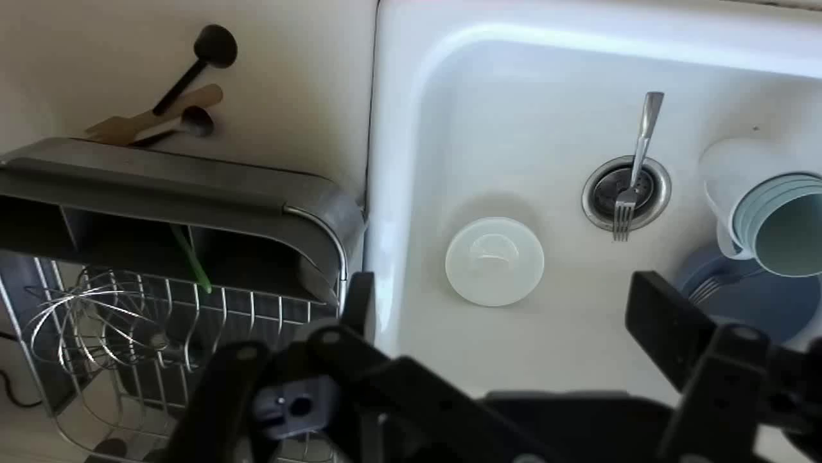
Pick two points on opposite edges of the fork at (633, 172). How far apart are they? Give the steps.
True span ≈ 20.5 cm
Edge pixels: (616, 241), (653, 92)
Span in the image = √((653 - 616)² + (241 - 92)²) = 154 px
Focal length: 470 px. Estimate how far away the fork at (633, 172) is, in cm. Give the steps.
Depth = focal length · true span / span in the image = 470 · 20.5 / 154 = 62.6 cm
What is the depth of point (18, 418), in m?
0.817
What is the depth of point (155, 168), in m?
0.406
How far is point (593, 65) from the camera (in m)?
0.557
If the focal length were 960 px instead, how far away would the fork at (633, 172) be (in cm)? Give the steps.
Depth = focal length · true span / span in the image = 960 · 20.5 / 154 = 127.8 cm
